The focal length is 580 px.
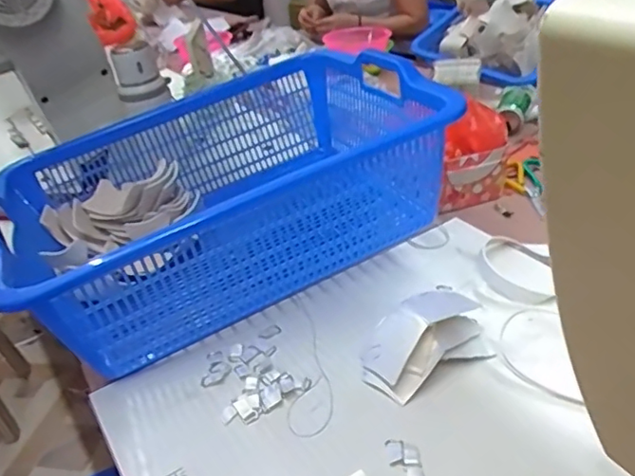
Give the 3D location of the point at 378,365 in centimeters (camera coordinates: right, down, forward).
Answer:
(6.1, 12.8, 58.4)

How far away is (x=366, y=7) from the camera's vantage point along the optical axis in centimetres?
184.3

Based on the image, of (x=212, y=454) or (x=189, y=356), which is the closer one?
(x=212, y=454)

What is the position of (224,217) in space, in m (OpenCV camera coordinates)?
(-0.091, -0.020, 0.573)

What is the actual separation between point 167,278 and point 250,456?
0.19 m

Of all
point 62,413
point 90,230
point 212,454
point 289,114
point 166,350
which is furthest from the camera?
point 62,413

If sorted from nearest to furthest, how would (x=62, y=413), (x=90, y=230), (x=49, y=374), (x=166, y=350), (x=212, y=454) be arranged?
1. (x=212, y=454)
2. (x=166, y=350)
3. (x=90, y=230)
4. (x=62, y=413)
5. (x=49, y=374)

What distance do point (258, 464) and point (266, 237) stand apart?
0.728 ft

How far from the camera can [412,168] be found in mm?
665

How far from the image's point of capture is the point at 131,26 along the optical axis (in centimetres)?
182.1

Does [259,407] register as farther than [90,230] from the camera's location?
No

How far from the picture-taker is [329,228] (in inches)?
25.53

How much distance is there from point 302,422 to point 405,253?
0.994 ft

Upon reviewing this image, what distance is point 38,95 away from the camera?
88.0 centimetres

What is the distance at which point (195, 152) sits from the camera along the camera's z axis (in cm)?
90.9

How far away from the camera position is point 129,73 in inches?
36.19

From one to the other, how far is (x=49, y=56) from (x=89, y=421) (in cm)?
99.1

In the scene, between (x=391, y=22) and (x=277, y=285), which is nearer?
(x=277, y=285)

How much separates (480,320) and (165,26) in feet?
6.41

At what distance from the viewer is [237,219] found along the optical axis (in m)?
0.58

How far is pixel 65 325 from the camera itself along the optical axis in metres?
0.55

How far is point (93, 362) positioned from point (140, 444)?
98 mm

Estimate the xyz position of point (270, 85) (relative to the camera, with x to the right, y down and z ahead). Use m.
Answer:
(-0.073, -0.239, 0.914)
